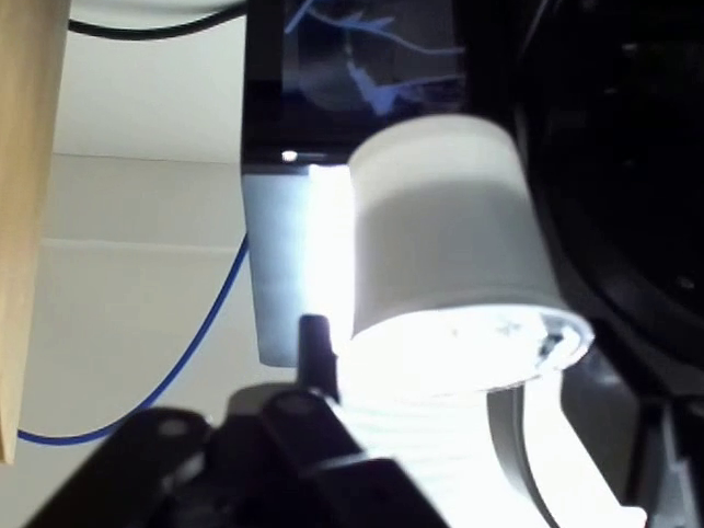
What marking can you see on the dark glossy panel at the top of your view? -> jagged pale blue lines
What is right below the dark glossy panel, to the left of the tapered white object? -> A smooth pale blue-grey panel is below the dark glossy one.
Hey, which is nearer the camera, the spot @ column 445, row 222 or the spot at pixel column 701, row 341? Return JSON. -> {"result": "spot @ column 445, row 222"}
Depth-wise, how much farther is the spot at pixel column 133, row 201 than the spot at pixel column 322, row 168 in centimeters? Return JSON. -> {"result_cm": 63}
How far is it from the spot @ column 445, row 222 over to the spot at pixel column 307, row 10 in centimeters? Return JSON. -> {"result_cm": 12}
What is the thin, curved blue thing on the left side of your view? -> a blue cable
